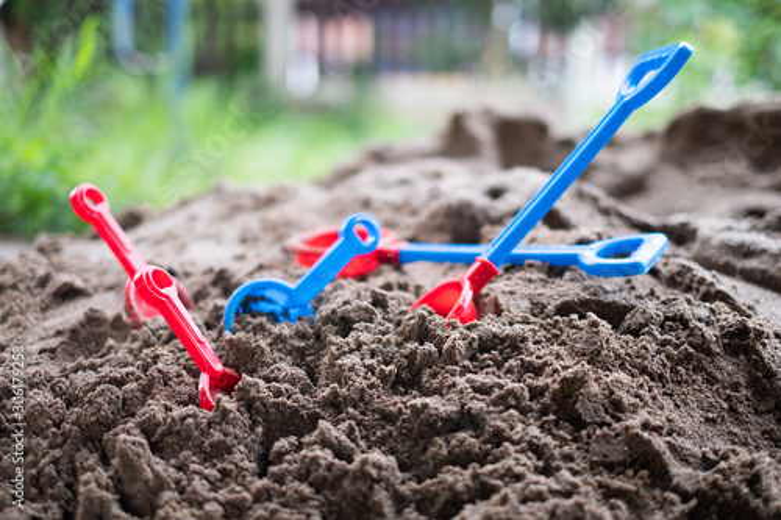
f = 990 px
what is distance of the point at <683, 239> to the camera Estimated at 110.8 centimeters.
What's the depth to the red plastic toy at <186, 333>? Its depth is about 83.2 centimeters.
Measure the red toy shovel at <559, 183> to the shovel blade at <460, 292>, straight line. About 13.3 centimeters apart.
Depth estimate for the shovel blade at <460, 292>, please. 90.1 centimeters.
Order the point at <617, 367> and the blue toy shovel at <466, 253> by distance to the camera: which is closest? The nearer one is the point at <617, 367>.
